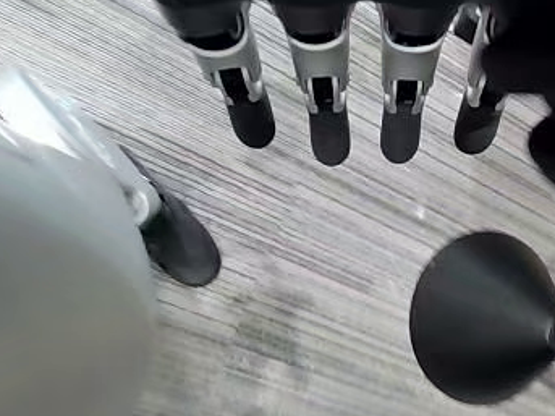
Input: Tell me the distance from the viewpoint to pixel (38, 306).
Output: I'd estimate 0.198 m.
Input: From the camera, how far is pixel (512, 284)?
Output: 0.574 m.
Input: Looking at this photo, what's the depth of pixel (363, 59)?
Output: Depth: 0.600 m.
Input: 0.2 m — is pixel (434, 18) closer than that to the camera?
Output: Yes.
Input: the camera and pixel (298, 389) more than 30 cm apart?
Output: Yes.
